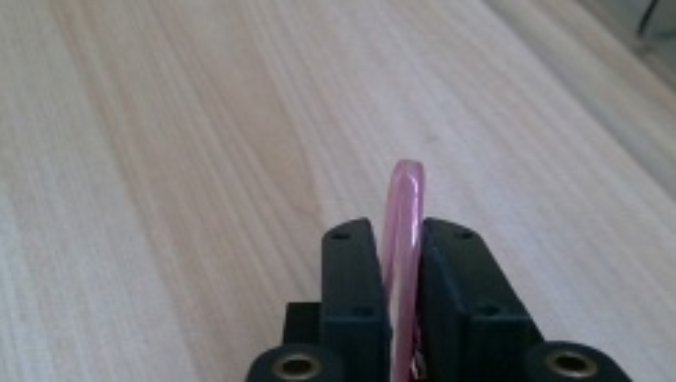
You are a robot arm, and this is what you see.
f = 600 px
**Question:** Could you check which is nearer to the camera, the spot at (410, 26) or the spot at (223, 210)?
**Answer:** The spot at (223, 210)

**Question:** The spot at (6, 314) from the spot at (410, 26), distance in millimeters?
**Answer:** 134 millimetres

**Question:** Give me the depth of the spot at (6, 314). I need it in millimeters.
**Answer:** 134 millimetres

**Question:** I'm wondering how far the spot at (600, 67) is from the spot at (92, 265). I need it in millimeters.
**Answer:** 149 millimetres

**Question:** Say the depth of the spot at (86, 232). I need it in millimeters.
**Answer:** 145 millimetres

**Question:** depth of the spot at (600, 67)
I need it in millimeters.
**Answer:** 175 millimetres

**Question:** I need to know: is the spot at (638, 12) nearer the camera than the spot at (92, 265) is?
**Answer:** No

